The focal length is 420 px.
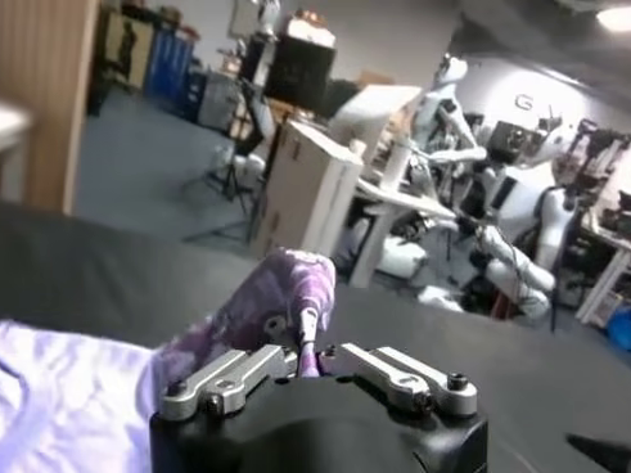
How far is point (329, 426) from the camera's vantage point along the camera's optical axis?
0.14 metres

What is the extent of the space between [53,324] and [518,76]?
781.9cm

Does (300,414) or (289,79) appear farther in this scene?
(289,79)

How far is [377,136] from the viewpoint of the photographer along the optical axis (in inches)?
94.23

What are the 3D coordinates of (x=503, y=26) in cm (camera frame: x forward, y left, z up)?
(672.2, -290.5, 326.1)

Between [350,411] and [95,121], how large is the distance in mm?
4843

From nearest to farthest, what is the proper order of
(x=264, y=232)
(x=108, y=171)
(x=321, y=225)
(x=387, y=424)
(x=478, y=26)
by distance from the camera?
(x=387, y=424) < (x=321, y=225) < (x=264, y=232) < (x=108, y=171) < (x=478, y=26)

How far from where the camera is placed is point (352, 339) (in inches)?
20.29

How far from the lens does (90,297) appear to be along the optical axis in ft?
1.32

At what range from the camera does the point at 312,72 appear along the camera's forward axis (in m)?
2.10

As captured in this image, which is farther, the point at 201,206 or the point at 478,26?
the point at 478,26

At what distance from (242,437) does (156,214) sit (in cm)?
271.7

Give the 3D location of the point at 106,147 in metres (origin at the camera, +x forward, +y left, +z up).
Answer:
(3.583, 1.843, 0.785)

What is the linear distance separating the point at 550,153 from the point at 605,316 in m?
2.21

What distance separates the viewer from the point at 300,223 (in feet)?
4.71

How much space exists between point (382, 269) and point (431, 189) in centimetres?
63.8

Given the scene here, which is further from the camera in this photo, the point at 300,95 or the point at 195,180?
the point at 195,180

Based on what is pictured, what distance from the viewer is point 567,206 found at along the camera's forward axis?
1.84m

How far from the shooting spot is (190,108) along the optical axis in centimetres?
628.0

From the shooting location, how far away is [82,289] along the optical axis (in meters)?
0.41

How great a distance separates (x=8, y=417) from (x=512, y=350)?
636mm

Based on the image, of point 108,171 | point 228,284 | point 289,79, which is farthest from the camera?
point 108,171

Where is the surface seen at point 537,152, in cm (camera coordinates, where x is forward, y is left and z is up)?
(197.5, -100.5, 38.1)
